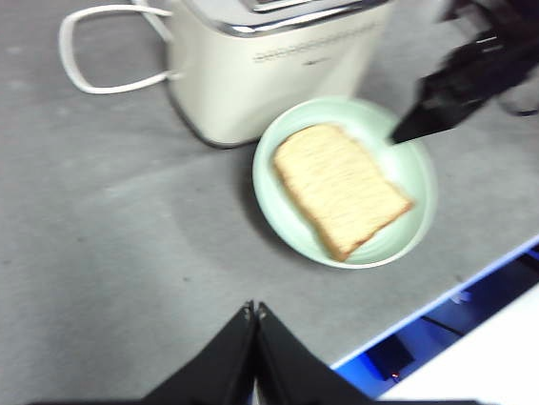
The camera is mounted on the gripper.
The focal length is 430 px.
Question: Depth to the plate @ (x=405, y=164), please.
Answer: 536 mm

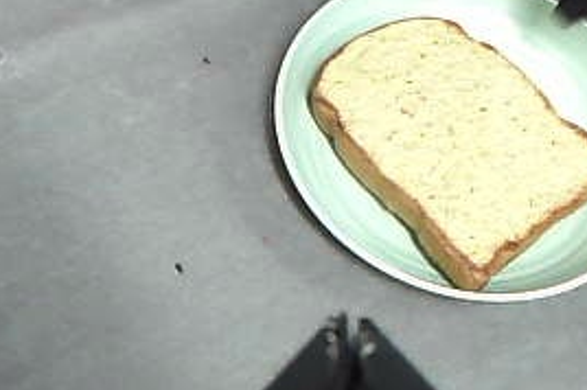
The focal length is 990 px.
Question: Depth to the bread @ (x=428, y=115), please.
Answer: 501 mm

